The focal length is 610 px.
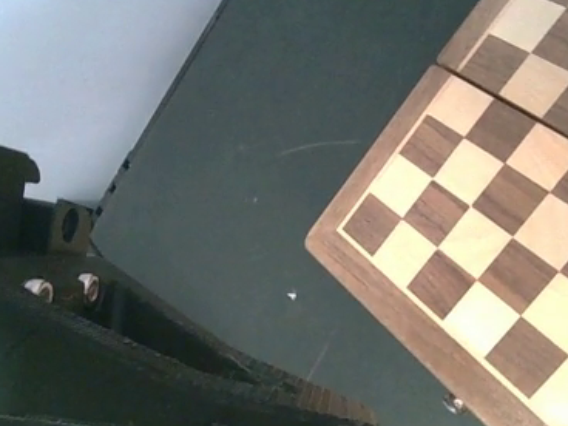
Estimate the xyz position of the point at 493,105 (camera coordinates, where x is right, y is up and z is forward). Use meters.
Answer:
(0.120, 0.061, 0.356)

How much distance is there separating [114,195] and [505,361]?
16.46 inches

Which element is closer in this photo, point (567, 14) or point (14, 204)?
point (14, 204)

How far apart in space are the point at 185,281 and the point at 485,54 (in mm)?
290

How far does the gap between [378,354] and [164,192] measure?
266mm

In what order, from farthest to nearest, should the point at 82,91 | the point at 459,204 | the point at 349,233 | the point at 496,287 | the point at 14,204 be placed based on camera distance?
the point at 82,91 → the point at 349,233 → the point at 459,204 → the point at 496,287 → the point at 14,204

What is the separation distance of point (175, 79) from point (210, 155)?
0.388 feet

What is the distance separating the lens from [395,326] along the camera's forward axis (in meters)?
0.356

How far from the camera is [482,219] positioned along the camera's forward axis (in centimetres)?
34.2

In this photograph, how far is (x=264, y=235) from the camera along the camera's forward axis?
46.8 cm

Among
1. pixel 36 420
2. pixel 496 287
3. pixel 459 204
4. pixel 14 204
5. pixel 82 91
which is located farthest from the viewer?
pixel 82 91

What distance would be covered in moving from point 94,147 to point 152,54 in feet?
0.382

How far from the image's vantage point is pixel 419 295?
0.352m

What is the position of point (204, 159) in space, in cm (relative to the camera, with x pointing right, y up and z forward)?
(-7.0, 4.6, 53.4)

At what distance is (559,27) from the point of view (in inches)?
13.60

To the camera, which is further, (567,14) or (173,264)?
(173,264)

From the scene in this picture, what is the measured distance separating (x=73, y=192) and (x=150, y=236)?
0.166 m

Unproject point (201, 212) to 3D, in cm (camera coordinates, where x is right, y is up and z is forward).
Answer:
(-7.1, 0.0, 51.9)

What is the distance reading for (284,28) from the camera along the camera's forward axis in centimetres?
51.5

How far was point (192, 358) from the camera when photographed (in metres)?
0.124

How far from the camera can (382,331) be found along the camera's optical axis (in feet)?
1.268

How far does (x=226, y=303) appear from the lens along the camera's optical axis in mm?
475

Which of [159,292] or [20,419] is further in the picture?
[159,292]
